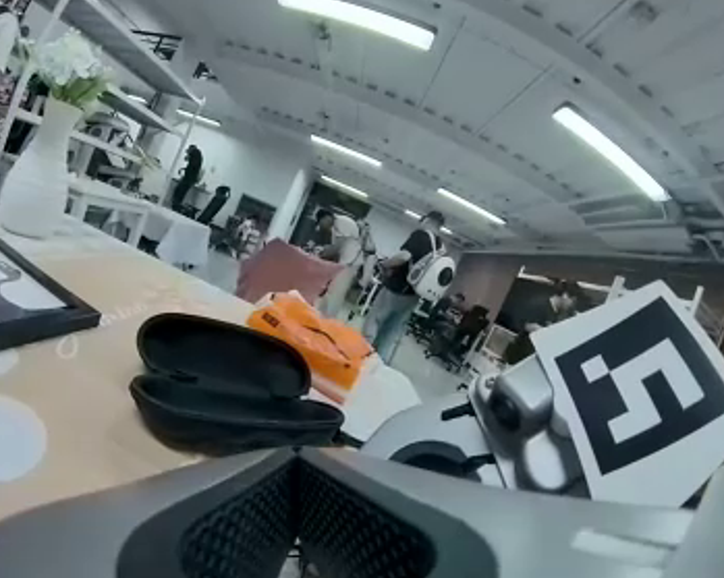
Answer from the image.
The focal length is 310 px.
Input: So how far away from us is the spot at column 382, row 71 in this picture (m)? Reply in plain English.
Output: The spot at column 382, row 71 is at a depth of 3.09 m.
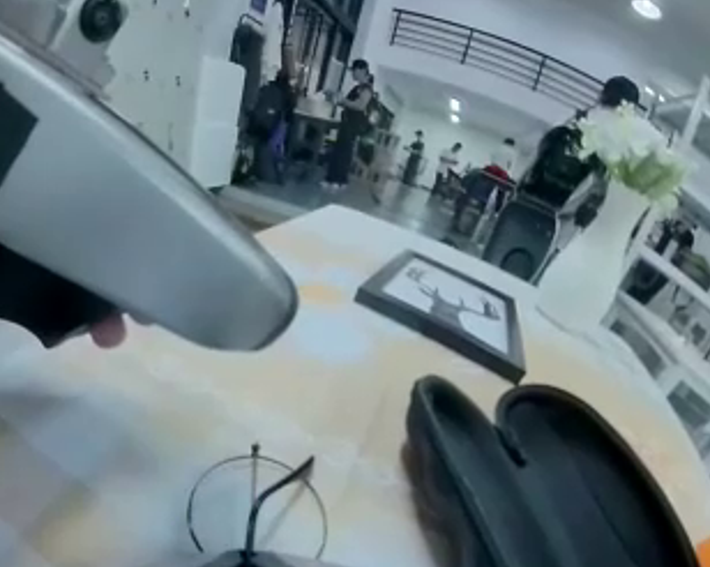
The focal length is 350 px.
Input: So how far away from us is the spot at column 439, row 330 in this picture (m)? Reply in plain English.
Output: The spot at column 439, row 330 is at a depth of 0.30 m.
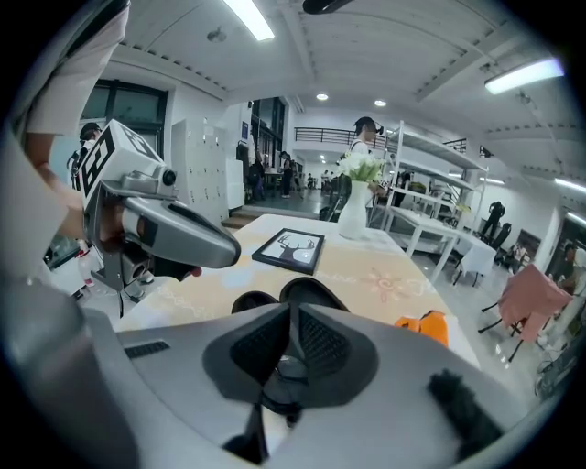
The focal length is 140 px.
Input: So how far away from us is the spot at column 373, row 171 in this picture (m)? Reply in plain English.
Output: The spot at column 373, row 171 is at a depth of 0.41 m.
